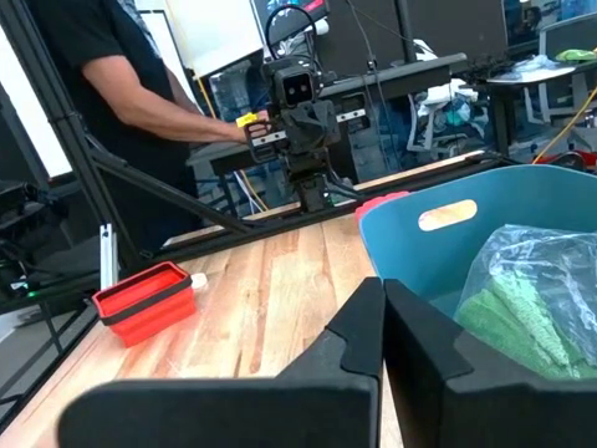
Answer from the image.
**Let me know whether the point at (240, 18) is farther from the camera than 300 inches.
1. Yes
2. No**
2

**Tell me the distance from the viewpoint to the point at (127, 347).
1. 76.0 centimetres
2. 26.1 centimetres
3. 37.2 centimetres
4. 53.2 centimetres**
4

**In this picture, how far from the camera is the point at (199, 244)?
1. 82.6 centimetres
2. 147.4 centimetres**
1

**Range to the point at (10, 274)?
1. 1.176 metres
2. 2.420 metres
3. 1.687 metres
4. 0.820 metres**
4

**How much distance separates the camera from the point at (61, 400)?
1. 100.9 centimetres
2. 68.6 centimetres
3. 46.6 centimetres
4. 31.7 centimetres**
3

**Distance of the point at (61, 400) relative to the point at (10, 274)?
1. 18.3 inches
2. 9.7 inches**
1

